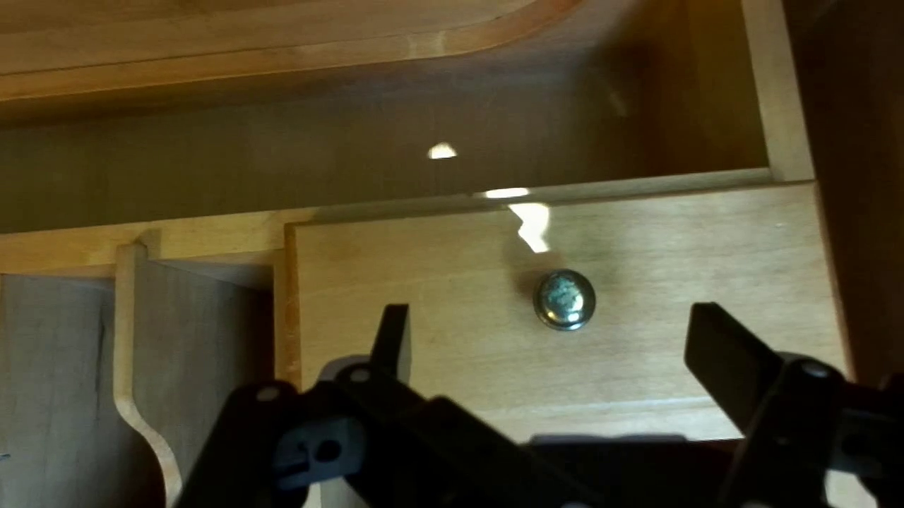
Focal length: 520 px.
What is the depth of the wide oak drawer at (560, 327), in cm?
19.4
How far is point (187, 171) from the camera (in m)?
0.388
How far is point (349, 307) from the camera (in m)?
0.197
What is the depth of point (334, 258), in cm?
20.1
